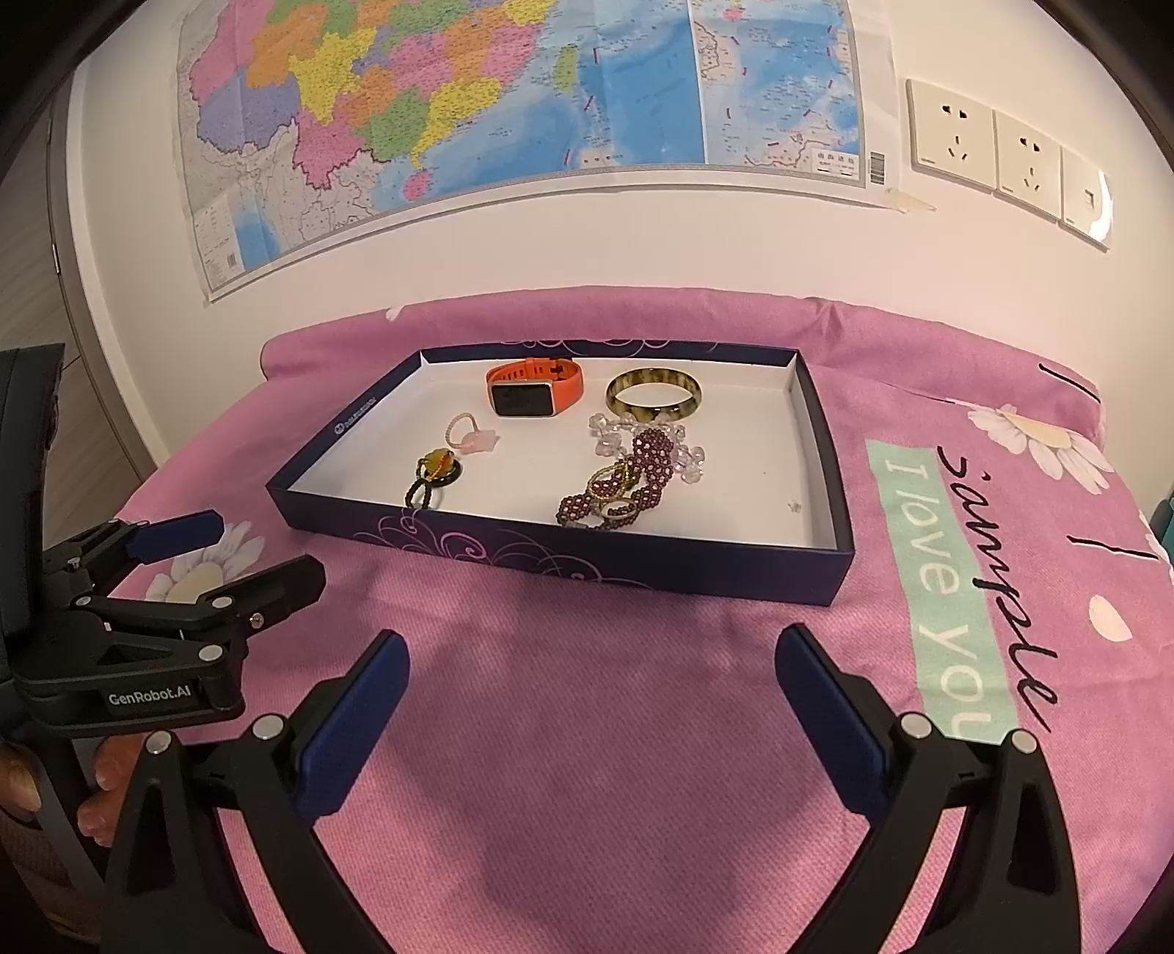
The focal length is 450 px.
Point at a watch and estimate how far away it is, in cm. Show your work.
Position in the image: (536, 385)
Endpoints: (487, 387), (582, 387)
Apparent size = 582 - 487 = 95 px
Actual size ~ 6.3 cm
Distance = focal length * actual size / apparent size = 450 * 6.3 / 95 = 29.8 cm
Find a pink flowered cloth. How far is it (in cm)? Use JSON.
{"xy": [593, 770], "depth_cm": 12.5}
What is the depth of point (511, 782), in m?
0.124
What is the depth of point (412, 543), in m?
0.202
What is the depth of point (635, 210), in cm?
32.2
